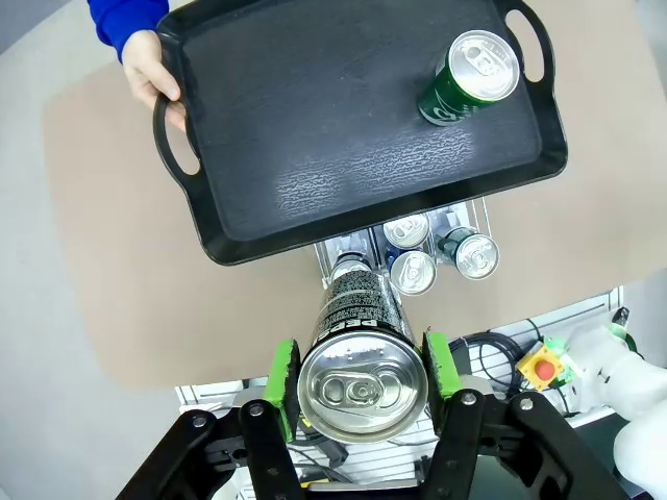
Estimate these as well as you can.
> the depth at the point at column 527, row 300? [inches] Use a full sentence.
The camera is separated from the point at column 527, row 300 by 21.8 in.
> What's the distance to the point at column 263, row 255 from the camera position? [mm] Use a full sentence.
The camera sees the point at column 263, row 255 at a depth of 378 mm.
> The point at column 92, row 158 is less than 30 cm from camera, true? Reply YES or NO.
NO
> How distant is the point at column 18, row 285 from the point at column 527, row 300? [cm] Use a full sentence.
The 3D distance between the point at column 527, row 300 and the point at column 18, row 285 comes to 235.7 cm.
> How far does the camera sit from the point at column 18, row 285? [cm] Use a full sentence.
The point at column 18, row 285 is at a depth of 160.8 cm.
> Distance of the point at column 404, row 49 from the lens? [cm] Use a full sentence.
The estimated depth of the point at column 404, row 49 from the camera is 34.0 cm.
